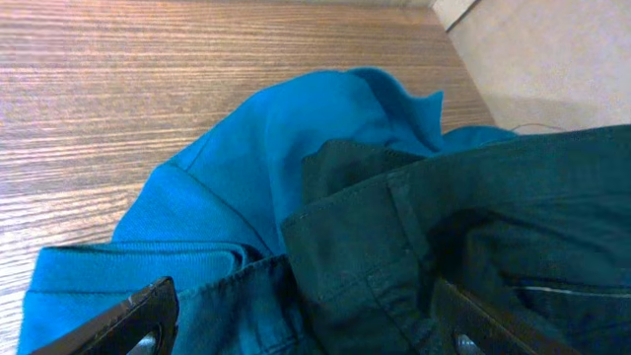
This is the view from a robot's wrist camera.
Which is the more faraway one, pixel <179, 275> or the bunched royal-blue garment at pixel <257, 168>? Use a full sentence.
Between the bunched royal-blue garment at pixel <257, 168> and pixel <179, 275>, the one that lies farther from the camera is the bunched royal-blue garment at pixel <257, 168>.
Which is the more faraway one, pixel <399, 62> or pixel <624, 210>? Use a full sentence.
Between pixel <624, 210> and pixel <399, 62>, the one that lies farther from the camera is pixel <399, 62>.
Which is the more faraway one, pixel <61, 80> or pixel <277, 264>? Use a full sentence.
Between pixel <277, 264> and pixel <61, 80>, the one that lies farther from the camera is pixel <61, 80>.
